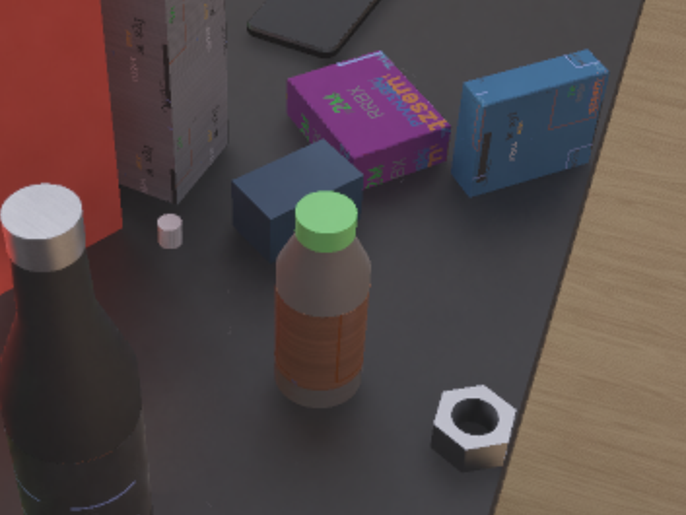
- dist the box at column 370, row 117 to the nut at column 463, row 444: 0.25 metres
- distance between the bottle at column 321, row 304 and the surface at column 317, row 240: 0.04 metres
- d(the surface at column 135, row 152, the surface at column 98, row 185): 0.05 metres
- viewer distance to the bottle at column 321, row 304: 0.66 metres
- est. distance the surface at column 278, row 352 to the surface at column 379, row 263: 0.12 metres
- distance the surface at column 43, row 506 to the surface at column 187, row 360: 0.18 metres
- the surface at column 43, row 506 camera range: 0.58 metres
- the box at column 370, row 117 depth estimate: 0.85 metres
